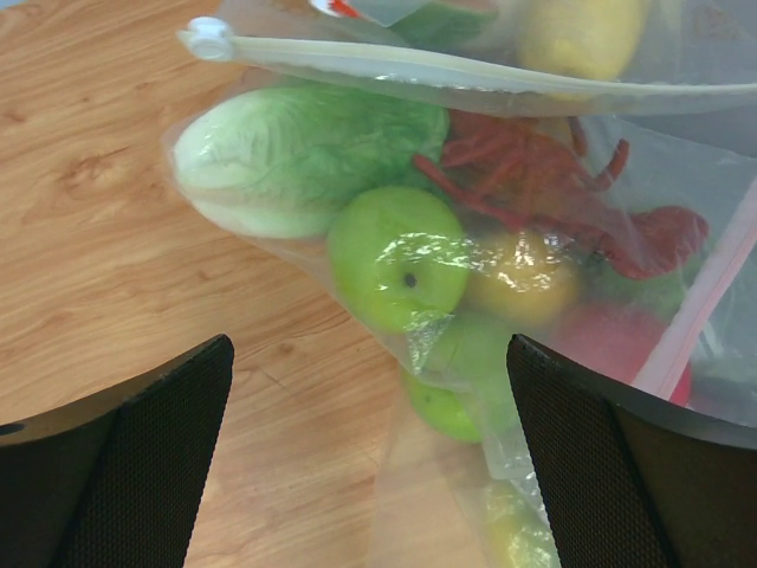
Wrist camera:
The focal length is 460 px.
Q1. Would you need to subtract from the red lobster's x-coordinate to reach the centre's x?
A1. yes

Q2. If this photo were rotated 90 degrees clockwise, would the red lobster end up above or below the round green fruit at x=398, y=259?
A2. below

